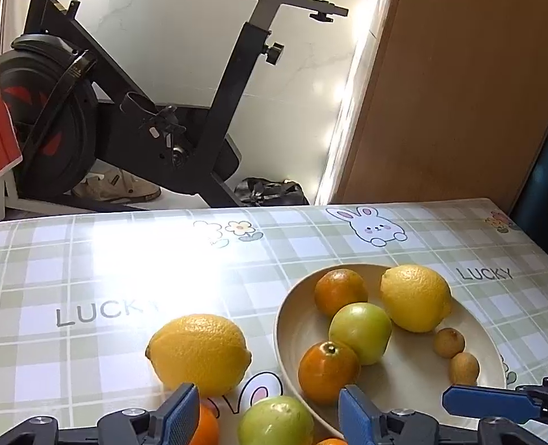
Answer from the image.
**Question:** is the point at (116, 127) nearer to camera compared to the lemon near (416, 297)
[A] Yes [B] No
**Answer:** B

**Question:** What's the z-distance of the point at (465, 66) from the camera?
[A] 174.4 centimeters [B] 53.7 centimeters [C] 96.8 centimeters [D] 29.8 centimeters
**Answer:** B

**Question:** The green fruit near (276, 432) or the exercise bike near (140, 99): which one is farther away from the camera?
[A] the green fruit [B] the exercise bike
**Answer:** B

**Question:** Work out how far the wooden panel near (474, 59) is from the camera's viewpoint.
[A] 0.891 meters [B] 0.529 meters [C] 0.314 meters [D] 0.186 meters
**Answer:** B

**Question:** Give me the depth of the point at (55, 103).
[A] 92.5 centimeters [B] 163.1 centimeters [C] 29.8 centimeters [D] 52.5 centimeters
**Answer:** A

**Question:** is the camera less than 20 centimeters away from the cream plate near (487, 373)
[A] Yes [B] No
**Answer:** B

